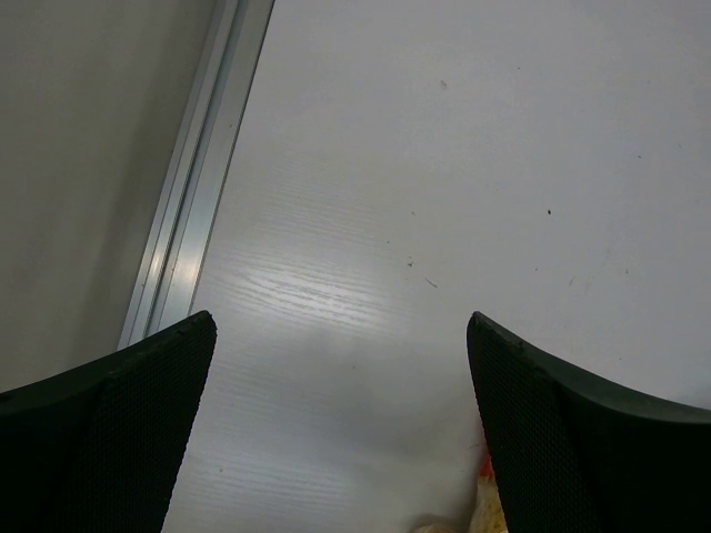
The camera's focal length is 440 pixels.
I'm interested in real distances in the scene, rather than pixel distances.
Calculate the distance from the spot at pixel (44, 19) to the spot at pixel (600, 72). approx. 465 mm
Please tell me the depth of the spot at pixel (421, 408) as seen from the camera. approx. 328 mm
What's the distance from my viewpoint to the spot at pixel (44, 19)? approx. 346 mm
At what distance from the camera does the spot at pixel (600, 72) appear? approx. 378 mm
